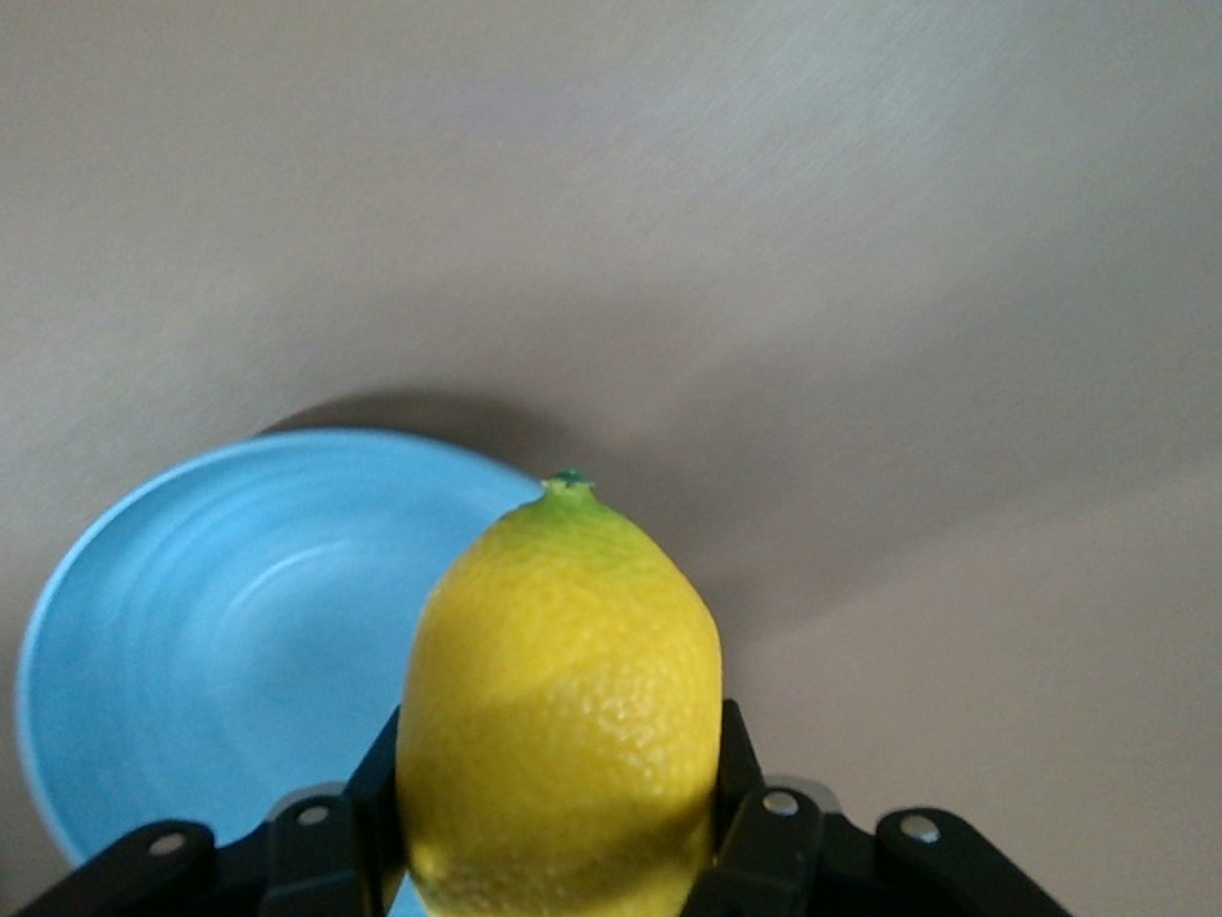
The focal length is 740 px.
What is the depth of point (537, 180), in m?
0.201
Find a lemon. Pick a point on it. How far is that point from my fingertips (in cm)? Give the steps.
Where the fingertips would meet: at (567, 730), depth ≈ 16.4 cm
Lemon: at (562, 707), depth ≈ 10.8 cm
Forward = object depth - fingertip depth = 10.8 - 16.4 = -5.6 cm
Right of the fingertips ≈ 0.3 cm
Down from the fingertips ≈ -2.4 cm
Distance = sqrt(forward^2 + right^2 + down^2) = sqrt((-5.6)^2 + 0.3^2 + (-2.4)^2) = 6.1 cm
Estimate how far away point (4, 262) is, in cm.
20.7
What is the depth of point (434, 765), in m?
0.113
